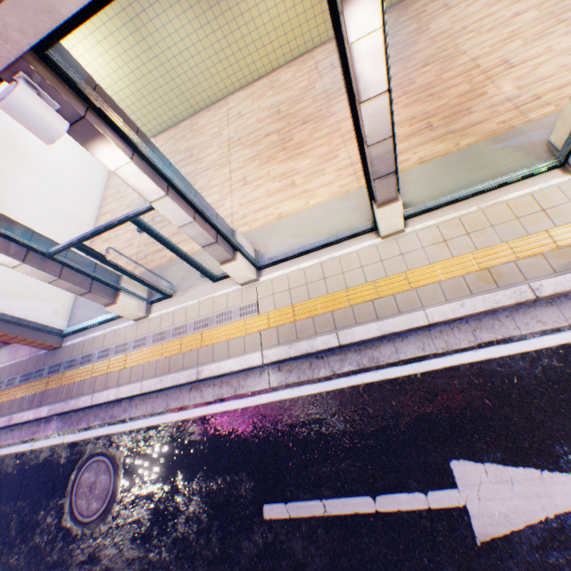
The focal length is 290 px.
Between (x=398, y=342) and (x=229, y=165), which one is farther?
(x=229, y=165)

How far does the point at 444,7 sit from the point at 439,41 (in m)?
1.40

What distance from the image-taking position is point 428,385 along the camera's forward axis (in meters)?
4.10

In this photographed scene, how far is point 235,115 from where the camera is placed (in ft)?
29.6

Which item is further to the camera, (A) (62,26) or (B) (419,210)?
(B) (419,210)

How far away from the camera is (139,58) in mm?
8469

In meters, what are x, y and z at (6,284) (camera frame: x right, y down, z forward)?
(-6.53, -0.03, 6.69)

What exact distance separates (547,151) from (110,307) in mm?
8534

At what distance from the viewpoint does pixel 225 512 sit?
443 cm

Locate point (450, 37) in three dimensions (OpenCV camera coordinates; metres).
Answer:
(3.88, -5.83, 6.72)

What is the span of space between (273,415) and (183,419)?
187 cm

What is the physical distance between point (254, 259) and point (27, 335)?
5.79m

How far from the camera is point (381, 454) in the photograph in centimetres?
397

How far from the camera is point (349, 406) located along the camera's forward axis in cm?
439

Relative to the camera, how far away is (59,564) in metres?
5.12

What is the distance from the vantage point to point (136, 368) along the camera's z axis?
20.0ft

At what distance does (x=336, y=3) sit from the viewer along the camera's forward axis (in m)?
2.48

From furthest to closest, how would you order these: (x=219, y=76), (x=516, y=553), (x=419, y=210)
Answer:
(x=219, y=76), (x=419, y=210), (x=516, y=553)

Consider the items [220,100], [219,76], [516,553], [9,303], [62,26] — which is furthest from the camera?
[220,100]

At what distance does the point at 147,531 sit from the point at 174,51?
11.7 m

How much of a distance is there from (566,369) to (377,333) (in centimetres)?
229

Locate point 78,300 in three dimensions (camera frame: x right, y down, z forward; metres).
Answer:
(-5.84, 0.41, 8.04)

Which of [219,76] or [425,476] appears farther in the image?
[219,76]
